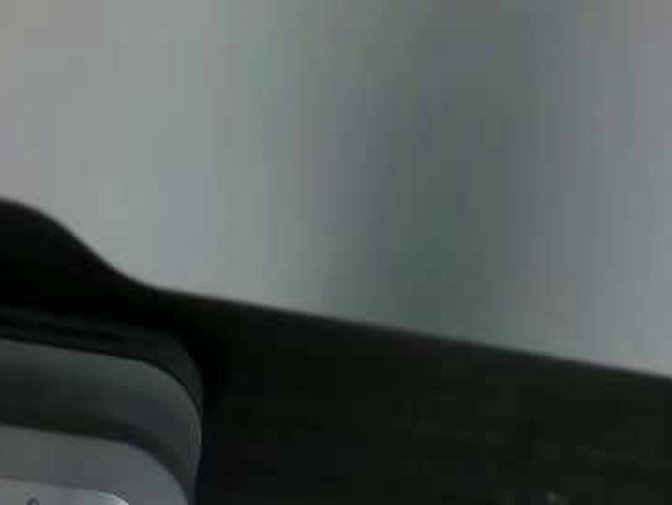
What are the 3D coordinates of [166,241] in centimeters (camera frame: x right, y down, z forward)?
(-6.6, -0.4, 44.2)

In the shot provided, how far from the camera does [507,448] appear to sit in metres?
1.564

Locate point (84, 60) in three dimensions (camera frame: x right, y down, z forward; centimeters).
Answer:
(-9.4, -7.2, 42.4)

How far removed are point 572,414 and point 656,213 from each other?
3.751ft

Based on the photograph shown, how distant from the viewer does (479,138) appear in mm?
445

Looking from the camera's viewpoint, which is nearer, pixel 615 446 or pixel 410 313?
pixel 410 313

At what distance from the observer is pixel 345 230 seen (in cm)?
44.8

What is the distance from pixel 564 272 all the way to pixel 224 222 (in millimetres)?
139

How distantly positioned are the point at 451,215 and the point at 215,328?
1.059 metres

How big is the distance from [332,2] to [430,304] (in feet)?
0.412

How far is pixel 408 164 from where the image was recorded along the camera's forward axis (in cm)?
44.4

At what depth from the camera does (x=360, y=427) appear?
1.537m

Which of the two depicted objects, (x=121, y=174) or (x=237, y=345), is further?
(x=237, y=345)

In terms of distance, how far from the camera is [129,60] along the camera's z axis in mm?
425

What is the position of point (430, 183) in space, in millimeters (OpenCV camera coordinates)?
(37, -27, 447)

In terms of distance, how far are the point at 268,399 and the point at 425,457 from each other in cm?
23.3

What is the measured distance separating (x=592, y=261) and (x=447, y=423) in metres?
1.113

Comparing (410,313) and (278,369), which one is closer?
(410,313)

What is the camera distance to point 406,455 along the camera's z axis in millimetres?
1553

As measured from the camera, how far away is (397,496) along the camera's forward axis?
156.7 centimetres

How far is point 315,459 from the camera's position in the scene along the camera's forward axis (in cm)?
154.1
